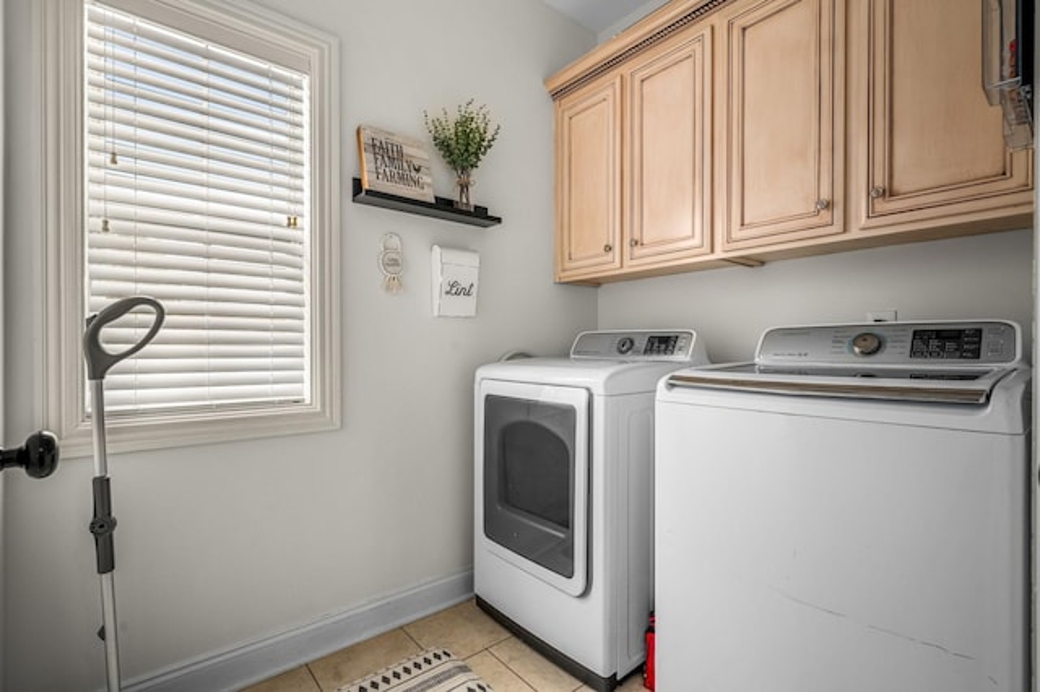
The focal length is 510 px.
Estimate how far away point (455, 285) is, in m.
2.21
